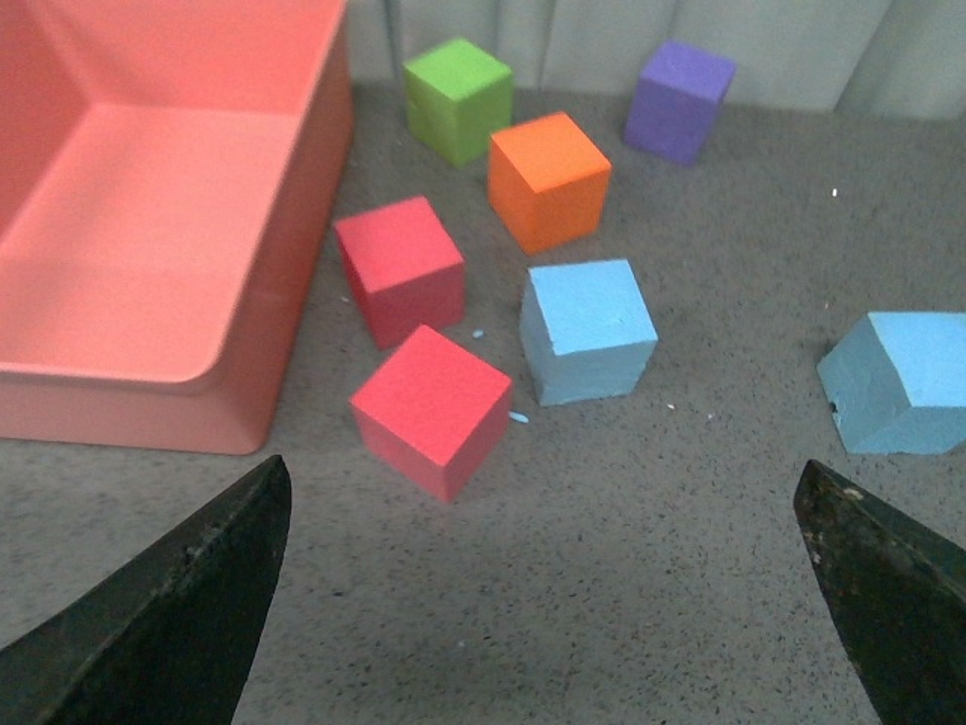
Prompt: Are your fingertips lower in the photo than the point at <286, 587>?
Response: No.

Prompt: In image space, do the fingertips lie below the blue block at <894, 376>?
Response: Yes.

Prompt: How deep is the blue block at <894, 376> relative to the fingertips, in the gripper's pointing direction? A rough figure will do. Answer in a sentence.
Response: Looking down the gripper's axis, the fingertips are behind the blue block at <894, 376> by 0.19 m.

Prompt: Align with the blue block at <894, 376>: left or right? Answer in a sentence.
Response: Measured against the claw, the blue block at <894, 376> lies right.

